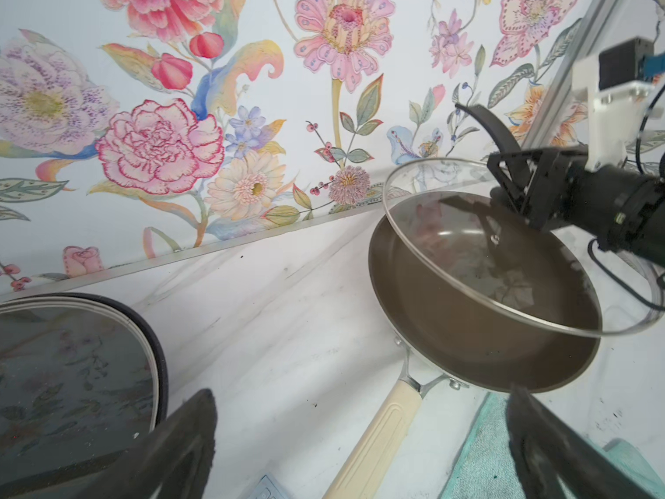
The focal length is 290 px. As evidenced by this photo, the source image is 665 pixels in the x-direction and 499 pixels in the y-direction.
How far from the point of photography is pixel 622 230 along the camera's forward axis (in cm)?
20.7

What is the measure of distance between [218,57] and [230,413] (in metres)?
0.407

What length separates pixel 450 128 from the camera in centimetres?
58.6

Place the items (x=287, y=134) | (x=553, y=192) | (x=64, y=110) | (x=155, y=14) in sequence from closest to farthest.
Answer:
1. (x=553, y=192)
2. (x=155, y=14)
3. (x=64, y=110)
4. (x=287, y=134)

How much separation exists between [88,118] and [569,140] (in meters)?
0.853

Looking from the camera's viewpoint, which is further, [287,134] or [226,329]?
[287,134]

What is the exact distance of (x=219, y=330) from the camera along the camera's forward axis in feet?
1.406

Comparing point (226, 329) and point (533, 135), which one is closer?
point (226, 329)

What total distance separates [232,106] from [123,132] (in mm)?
138

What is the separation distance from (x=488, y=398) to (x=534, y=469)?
343 millimetres

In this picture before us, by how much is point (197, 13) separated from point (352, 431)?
19.10 inches

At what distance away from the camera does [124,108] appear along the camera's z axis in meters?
0.388

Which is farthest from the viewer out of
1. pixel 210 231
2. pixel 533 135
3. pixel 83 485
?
pixel 533 135

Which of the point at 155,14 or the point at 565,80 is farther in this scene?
the point at 565,80

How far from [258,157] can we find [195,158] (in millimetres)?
90

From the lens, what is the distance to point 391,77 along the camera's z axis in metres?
0.473

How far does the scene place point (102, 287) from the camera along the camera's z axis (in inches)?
18.59

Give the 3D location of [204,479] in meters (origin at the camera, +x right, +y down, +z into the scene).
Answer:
(-0.038, 0.065, 0.097)

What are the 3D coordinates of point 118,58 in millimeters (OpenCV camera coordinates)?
(-239, -202, 353)

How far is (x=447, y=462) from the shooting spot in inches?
12.95

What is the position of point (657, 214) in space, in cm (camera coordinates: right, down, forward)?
(23.9, -2.4, 19.0)

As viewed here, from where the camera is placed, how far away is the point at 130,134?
408 mm

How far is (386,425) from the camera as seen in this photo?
260 mm
